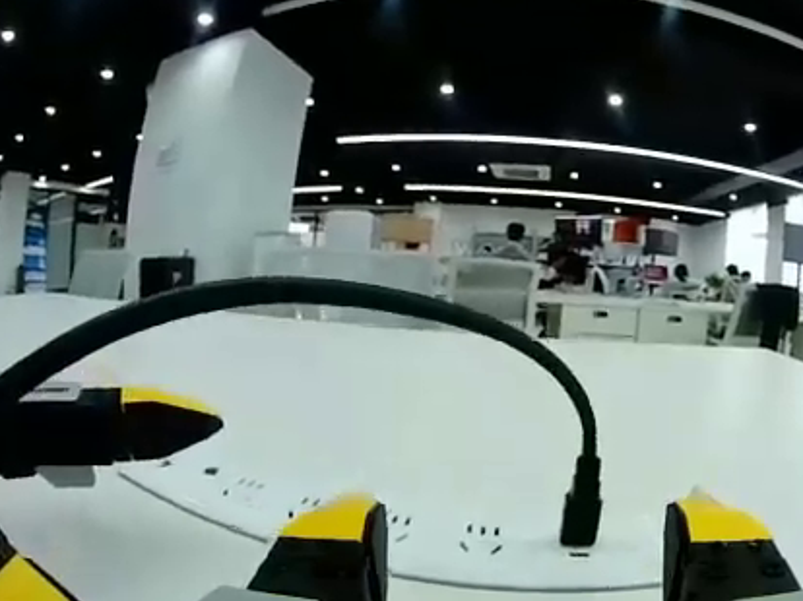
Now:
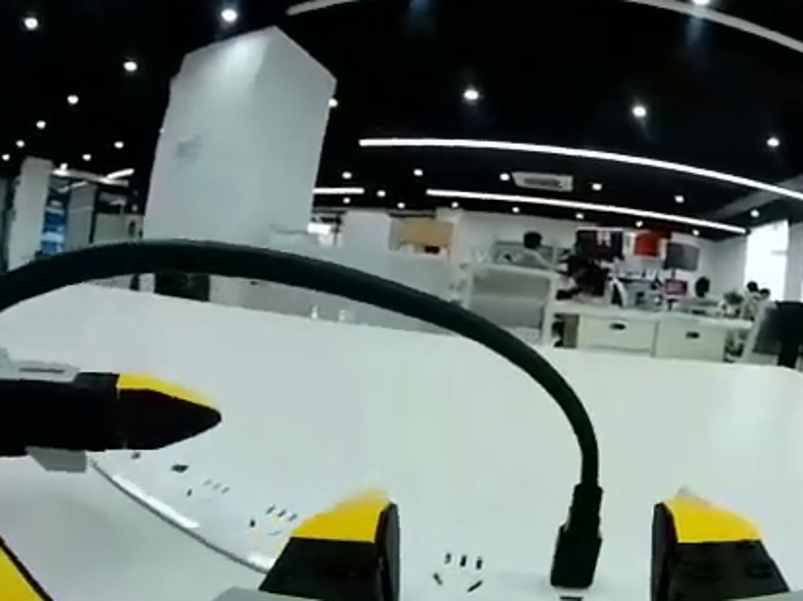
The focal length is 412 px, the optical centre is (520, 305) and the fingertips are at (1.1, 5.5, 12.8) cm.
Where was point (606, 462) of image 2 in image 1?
[601, 440]
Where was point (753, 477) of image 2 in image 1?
[740, 452]
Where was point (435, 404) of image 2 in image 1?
[439, 396]
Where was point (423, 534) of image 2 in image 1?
[444, 510]
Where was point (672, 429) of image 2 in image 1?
[661, 410]
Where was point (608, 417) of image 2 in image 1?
[600, 400]
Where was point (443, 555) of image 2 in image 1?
[465, 526]
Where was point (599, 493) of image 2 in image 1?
[598, 462]
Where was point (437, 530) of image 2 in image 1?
[455, 506]
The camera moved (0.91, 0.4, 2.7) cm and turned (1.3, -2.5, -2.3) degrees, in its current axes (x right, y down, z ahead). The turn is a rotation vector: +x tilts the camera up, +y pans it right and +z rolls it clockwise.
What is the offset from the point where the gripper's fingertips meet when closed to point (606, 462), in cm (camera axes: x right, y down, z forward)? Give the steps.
Same point in image 1: (601, 440)
Lens distortion: small
Without the rotation = (601, 440) rotated by (-1.3, 2.5, 2.3) degrees = (615, 455)
Disparity in x = 615 - 606 = 9 px, too small to triangulate
Depth: about 26.7 cm
Right of the camera: about 5.9 cm
Down from the camera: about 10.9 cm
Offset = (right, down, depth) - fingertips = (5.9, 10.9, 26.7) - (1.1, 5.5, 12.8) = (4.8, 5.4, 13.9) cm
Would the fingertips close on that exact spot? no
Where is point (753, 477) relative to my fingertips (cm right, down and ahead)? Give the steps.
Same point in image 1: (740, 452)
Lens distortion: too large to triangulate
Depth: about 23.9 cm
Right of the camera: about 16.5 cm
Down from the camera: about 12.3 cm
Offset = (right, down, depth) - fingertips = (16.5, 12.3, 23.9) - (1.1, 5.5, 12.8) = (15.4, 6.8, 11.1) cm
Would the fingertips close on that exact spot? no
